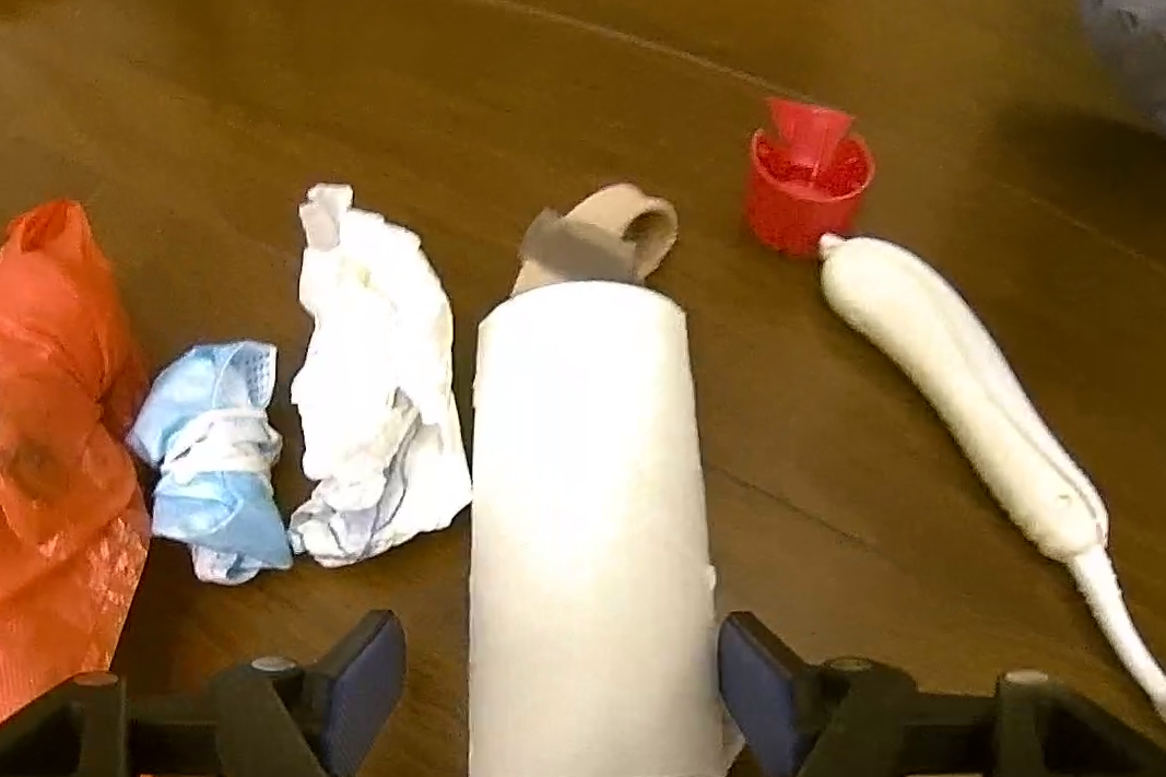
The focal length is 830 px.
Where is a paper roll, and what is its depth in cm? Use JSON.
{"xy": [593, 680], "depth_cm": 13.7}
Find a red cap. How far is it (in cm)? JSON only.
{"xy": [812, 172], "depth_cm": 20.4}
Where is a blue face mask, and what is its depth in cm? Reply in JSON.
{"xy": [211, 443], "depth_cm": 15.3}
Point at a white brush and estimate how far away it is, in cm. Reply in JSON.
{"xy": [885, 290], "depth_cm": 19.8}
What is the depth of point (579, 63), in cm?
24.3
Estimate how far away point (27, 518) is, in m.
0.12
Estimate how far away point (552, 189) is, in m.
0.22
